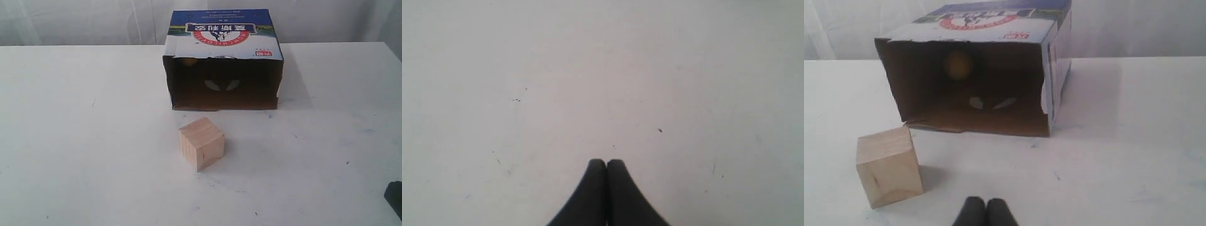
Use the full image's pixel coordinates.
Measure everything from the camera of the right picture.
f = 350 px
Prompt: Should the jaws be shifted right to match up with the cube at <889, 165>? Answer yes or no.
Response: No.

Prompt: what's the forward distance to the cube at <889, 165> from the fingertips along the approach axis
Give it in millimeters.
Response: Approx. 244 millimeters.

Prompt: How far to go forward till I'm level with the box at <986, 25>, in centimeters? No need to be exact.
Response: Approx. 41 centimeters.

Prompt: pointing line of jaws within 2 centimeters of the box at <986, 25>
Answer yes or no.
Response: No.

